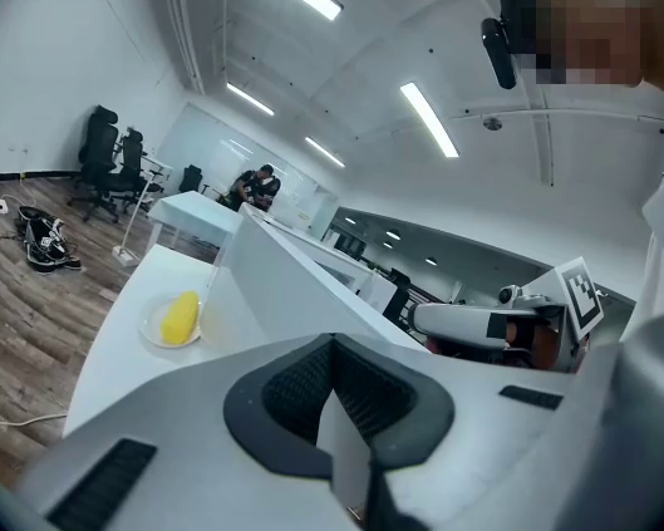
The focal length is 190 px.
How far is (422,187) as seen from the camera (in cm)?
386.5

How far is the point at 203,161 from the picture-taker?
3917 mm

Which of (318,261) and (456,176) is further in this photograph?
(456,176)

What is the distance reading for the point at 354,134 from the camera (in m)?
4.431

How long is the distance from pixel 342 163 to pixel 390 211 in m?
1.872

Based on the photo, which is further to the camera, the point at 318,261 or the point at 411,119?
the point at 411,119

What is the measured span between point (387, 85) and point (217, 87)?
4524mm

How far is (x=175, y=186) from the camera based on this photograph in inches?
147.26

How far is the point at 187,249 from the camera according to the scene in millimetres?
2238

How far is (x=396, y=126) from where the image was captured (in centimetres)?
329.9

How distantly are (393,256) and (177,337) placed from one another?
6.192 metres

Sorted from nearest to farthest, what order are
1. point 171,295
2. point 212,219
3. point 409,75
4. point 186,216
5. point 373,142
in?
point 171,295 < point 186,216 < point 212,219 < point 409,75 < point 373,142

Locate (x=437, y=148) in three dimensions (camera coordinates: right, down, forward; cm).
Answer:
(222.1, -238.1, 319.6)

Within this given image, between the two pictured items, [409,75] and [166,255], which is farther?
[409,75]

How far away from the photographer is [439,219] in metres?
3.483

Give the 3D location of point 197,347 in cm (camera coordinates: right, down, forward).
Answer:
(-24.6, 15.7, 30.0)

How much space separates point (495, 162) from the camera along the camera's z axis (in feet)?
8.338

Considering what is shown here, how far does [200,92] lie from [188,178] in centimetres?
244.9

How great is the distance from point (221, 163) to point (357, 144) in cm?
377.9

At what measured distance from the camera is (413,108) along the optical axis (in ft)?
8.476

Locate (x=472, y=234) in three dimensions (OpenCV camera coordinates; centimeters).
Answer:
(255.7, -51.2, 295.6)

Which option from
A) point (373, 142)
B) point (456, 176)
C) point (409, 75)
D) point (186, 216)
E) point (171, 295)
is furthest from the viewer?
point (373, 142)

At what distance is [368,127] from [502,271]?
541.7 centimetres
